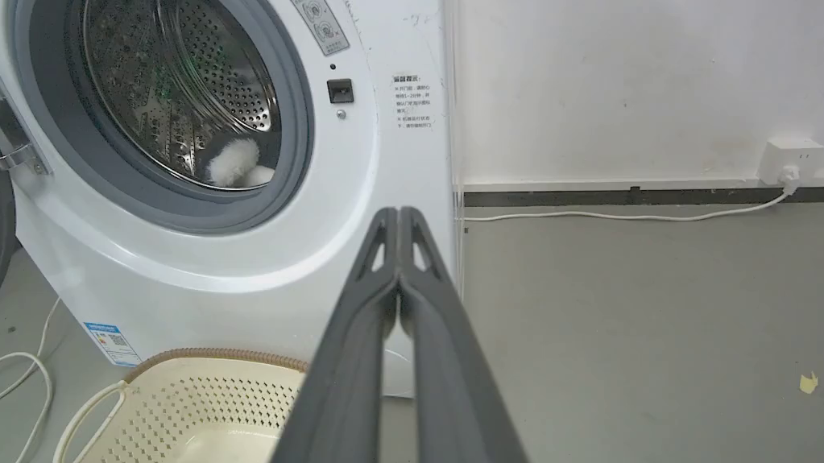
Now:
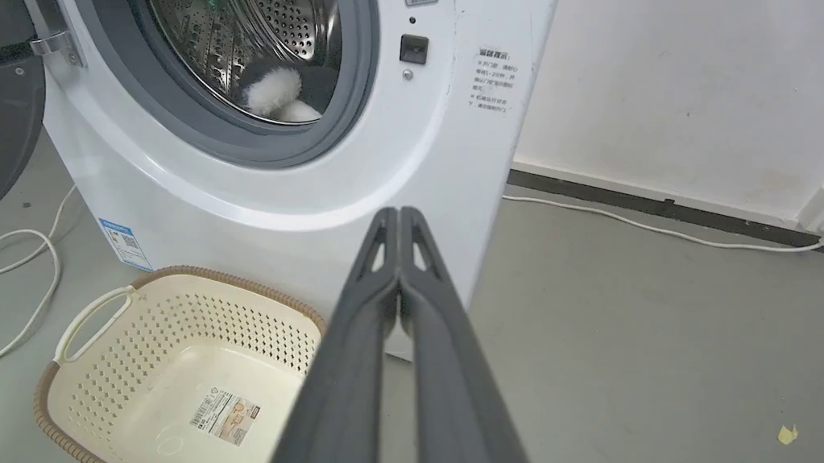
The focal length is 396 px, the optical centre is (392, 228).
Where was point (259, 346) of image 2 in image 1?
[264, 419]
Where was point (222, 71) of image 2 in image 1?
[186, 156]
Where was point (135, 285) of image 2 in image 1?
[127, 379]
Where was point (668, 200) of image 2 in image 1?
[634, 187]
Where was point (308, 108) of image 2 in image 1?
[269, 170]
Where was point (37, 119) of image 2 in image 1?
[10, 231]
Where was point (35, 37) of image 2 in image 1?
[0, 154]
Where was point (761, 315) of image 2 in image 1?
[752, 274]
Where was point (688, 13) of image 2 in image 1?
[594, 19]
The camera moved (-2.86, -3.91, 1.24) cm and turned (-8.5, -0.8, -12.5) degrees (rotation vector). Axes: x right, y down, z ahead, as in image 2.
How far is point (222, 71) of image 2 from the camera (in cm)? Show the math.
Match in image 1: (186, 156)
Lens distortion: small
With the camera's turn undone = (186, 156) rotated by (8.5, 0.8, 12.5) degrees = (211, 49)
Parallax in y = 49 − 71 = -22 px
Pixels from centre = 49 − 228 = -179 px
Depth = (focal length × move down − pixels from centre × move ahead) ÷ parallax = (396 × (-3.91) − (-179) × 1.24) ÷ (-22) = (-1548.36 − (-221.96)) ÷ (-22) = -1326.4 ÷ (-22) = 60.3 cm
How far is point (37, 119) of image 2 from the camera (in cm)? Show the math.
Match in image 1: (10, 231)
Lens distortion: too large to triangulate
Depth by eye ≈ 48.8 cm
